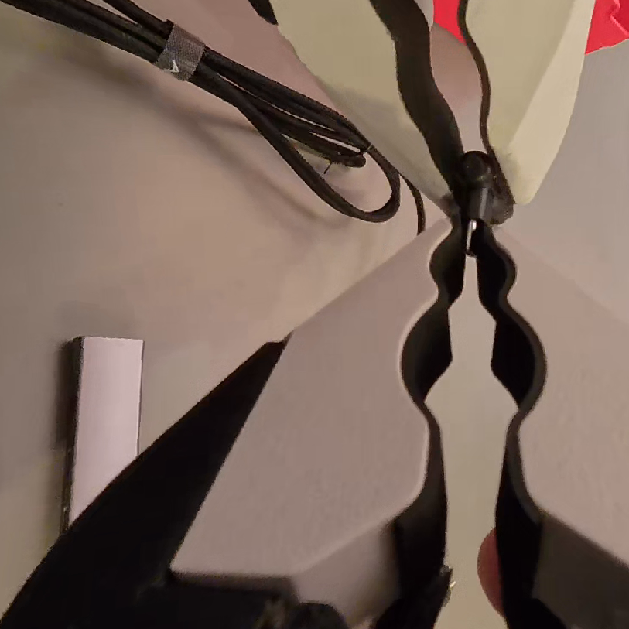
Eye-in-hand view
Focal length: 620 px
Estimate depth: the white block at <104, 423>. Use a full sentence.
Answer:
The white block at <104, 423> has a depth from the camera of 9.6 in.
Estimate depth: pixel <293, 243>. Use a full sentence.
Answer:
Pixel <293, 243> has a depth from the camera of 11.8 in.
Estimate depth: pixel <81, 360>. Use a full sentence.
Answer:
Pixel <81, 360> has a depth from the camera of 9.4 in.
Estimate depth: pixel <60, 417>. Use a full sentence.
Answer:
Pixel <60, 417> has a depth from the camera of 9.5 in.
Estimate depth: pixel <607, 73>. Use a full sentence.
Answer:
Pixel <607, 73> has a depth from the camera of 19.6 in.
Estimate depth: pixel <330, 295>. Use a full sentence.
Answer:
Pixel <330, 295> has a depth from the camera of 12.0 in.
